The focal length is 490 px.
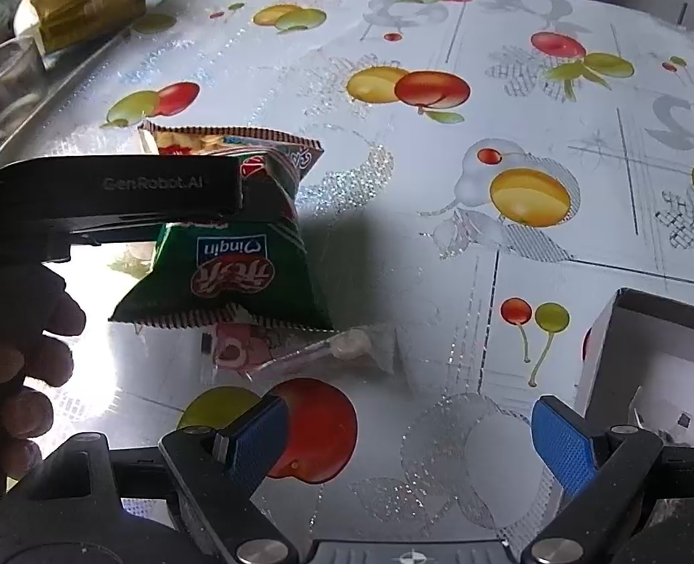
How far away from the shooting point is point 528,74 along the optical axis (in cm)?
39.0

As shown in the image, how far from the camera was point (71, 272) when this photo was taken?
306mm

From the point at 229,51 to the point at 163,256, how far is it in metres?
0.322

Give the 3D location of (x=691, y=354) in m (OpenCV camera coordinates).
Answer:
(0.182, 0.039, 0.217)

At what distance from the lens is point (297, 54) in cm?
43.5

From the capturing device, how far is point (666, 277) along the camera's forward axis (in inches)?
10.17

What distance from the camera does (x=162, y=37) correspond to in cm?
49.0

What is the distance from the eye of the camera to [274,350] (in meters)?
0.241

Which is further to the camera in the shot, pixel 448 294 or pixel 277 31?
pixel 277 31

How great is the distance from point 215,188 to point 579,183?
0.249m

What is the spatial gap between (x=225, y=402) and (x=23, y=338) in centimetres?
11.3

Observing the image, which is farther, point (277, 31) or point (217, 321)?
point (277, 31)

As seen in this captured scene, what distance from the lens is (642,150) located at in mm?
324

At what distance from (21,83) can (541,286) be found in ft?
1.643

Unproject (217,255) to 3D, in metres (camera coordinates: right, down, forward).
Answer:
(-0.061, -0.012, 0.227)

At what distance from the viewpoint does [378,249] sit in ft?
0.957

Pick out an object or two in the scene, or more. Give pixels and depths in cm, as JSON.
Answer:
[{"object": "table", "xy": [603, 108], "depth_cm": 35.7}, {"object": "chip bag", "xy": [228, 255], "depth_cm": 23.0}, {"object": "small candy wrapper", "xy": [302, 352], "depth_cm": 24.3}]

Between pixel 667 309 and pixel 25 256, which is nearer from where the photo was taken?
pixel 25 256
